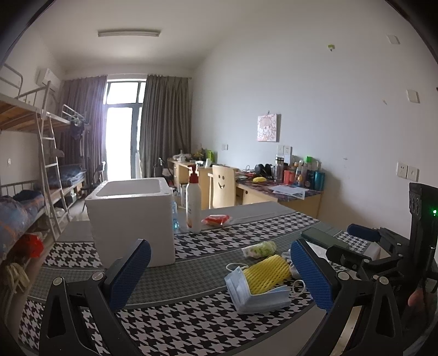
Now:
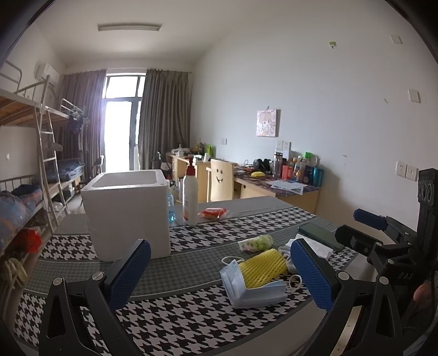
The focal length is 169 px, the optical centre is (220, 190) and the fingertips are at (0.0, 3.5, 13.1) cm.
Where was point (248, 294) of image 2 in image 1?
[252, 300]
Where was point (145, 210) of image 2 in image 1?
[150, 218]
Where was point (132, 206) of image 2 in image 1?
[137, 215]
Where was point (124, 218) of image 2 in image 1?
[129, 226]
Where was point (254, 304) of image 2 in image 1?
[259, 310]
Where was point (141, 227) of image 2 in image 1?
[145, 233]
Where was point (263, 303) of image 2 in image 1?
[267, 308]
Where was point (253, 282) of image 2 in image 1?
[257, 288]
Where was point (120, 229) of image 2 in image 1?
[125, 237]
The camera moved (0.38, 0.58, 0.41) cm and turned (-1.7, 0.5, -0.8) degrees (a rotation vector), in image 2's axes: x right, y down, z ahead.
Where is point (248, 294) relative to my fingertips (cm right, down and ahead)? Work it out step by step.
Match in image 1: (252, 300)
Lens distortion: too large to triangulate
Depth ≈ 21.5 cm
Right of the camera ≈ 4.1 cm
Down from the camera ≈ 15.5 cm
Offset = (right, down, depth) − fingertips = (4.1, 15.5, 21.5) − (0.0, 3.5, 13.1) = (4.1, 12.0, 8.4) cm
Would closing now pinch that exact spot? no
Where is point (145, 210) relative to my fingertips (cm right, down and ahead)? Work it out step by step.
Match in image 1: (150, 218)
Lens distortion: small
Corrected for the turn = (150, 218) rotated by (1.7, -0.5, 0.8) degrees = (148, 212)
Shift in x = 148 − 145 = 3 px, too small to triangulate
Depth ≈ 28.5 cm
Right of the camera ≈ -13.6 cm
Down from the camera ≈ 3.5 cm
Offset = (right, down, depth) − fingertips = (-13.6, 3.5, 28.5) − (0.0, 3.5, 13.1) = (-13.6, 0.0, 15.4) cm
Would closing now pinch that exact spot? no
